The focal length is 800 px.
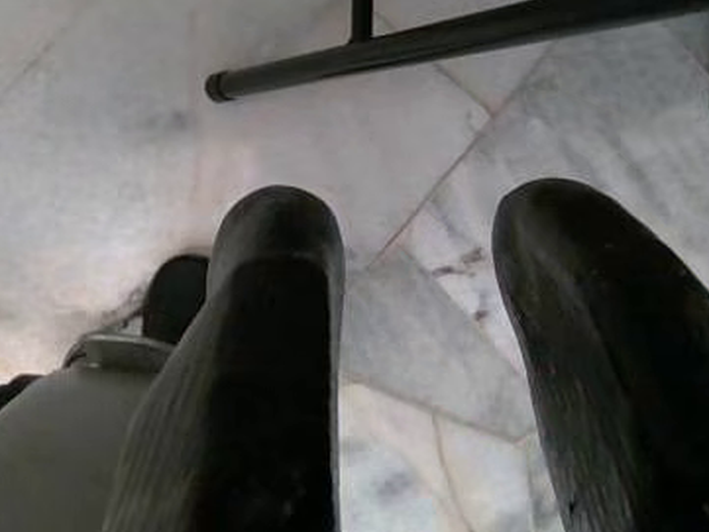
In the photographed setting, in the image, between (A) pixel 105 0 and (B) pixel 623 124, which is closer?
(A) pixel 105 0

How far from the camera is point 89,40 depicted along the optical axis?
619 millimetres

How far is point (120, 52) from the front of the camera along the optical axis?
624 millimetres

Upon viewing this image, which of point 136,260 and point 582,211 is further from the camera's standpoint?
point 136,260

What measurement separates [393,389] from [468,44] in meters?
0.35

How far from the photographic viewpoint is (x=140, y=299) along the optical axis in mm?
651

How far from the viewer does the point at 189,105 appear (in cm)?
63.8

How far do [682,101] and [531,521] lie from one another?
0.39 meters

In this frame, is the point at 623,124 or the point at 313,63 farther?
the point at 623,124

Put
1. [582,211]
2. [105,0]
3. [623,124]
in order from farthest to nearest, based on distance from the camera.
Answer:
1. [623,124]
2. [105,0]
3. [582,211]

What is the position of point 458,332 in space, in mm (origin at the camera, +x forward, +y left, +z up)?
(692, -88, -56)

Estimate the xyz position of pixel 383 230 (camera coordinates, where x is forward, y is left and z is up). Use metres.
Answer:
(0.674, -0.025, 0.031)

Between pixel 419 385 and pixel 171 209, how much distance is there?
0.26 metres

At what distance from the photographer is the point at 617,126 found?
0.69 m

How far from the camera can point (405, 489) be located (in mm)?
700

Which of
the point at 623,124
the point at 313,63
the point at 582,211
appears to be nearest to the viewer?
the point at 582,211

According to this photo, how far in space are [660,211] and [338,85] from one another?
305 mm

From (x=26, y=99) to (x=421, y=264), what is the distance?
1.170 feet

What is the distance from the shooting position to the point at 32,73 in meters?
0.62

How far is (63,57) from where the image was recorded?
0.62 meters

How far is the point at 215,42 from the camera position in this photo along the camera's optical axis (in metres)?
0.63

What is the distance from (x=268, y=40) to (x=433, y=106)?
5.94 inches

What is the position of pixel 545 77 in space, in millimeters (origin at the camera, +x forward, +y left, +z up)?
(679, -165, 163)
